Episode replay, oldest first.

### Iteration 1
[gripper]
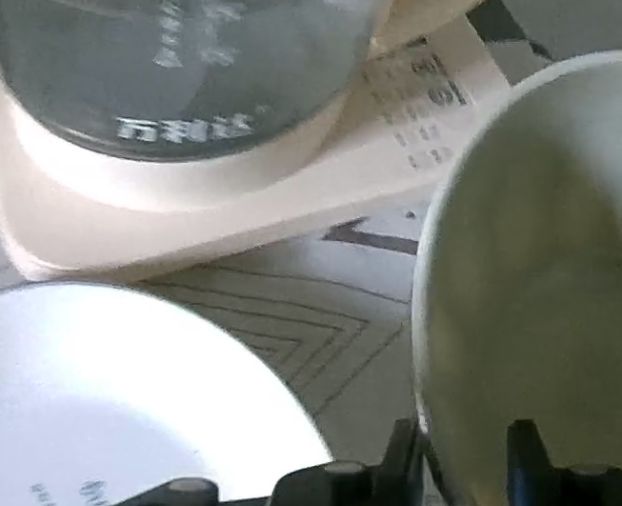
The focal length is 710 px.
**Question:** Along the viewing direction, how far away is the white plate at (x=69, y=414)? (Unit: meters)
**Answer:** 0.241 m.

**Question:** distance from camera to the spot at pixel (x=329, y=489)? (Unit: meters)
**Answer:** 0.096 m.

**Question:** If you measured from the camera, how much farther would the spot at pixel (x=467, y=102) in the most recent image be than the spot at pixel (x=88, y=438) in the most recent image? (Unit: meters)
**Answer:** 0.071 m.

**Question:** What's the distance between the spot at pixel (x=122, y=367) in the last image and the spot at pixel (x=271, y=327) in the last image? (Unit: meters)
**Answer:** 0.059 m.


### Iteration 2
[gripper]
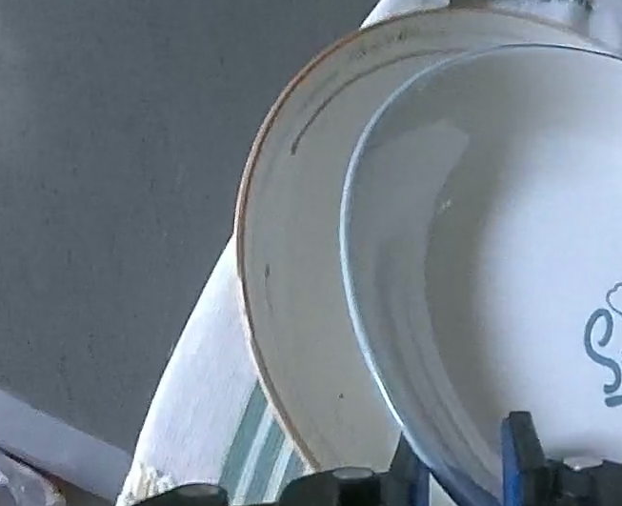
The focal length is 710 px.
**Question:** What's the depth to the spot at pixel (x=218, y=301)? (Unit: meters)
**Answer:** 0.210 m.

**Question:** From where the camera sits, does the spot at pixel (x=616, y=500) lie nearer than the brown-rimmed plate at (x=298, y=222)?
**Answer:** Yes.

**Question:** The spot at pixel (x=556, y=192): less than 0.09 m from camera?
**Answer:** No.


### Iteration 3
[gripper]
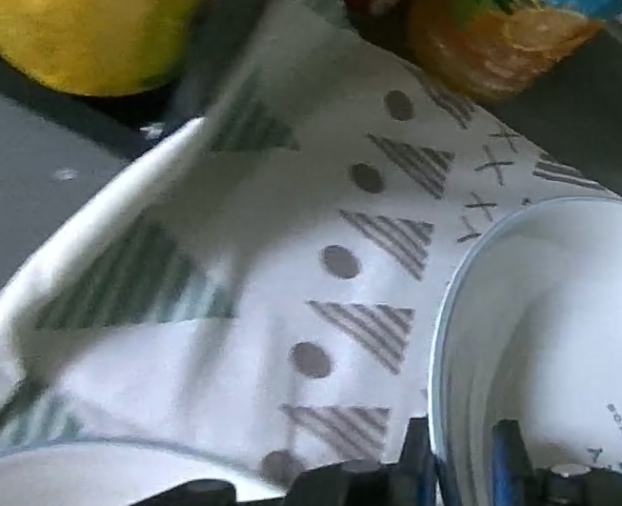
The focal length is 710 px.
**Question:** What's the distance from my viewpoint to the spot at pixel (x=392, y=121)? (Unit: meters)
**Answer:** 0.348 m.

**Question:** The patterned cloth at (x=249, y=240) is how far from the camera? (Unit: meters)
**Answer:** 0.291 m.

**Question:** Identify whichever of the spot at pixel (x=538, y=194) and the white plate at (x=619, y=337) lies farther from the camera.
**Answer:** The spot at pixel (x=538, y=194).

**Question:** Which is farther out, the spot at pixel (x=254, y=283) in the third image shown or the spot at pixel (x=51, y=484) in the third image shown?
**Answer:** The spot at pixel (x=254, y=283) in the third image shown.

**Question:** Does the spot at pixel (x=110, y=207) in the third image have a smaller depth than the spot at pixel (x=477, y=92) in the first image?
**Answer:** Yes.

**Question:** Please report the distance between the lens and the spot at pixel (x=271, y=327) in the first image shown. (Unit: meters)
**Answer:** 0.268 m.

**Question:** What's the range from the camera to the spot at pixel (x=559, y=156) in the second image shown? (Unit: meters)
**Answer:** 0.207 m.

